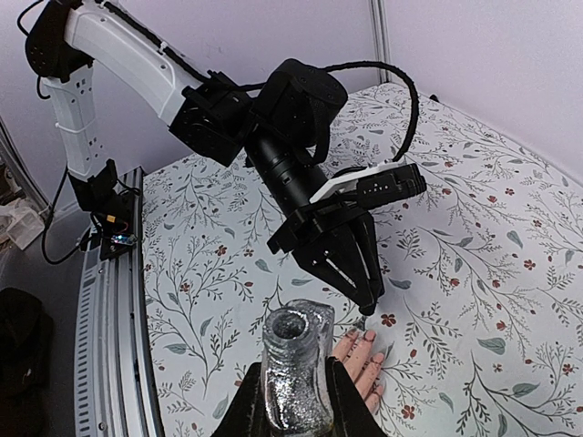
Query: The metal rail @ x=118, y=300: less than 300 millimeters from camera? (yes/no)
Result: No.
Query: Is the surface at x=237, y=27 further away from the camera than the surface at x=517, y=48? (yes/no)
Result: Yes.
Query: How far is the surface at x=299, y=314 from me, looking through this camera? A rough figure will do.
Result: 83 millimeters.
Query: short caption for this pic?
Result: Robot arm over a floral-patterned table
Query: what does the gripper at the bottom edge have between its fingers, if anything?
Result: A shiny silvery-grey object with a round opening at the top appears to be between its black fingers.
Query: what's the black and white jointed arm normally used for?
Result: It's used to move and pick up objects automatically.
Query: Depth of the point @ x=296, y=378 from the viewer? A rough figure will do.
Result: 75 millimeters.
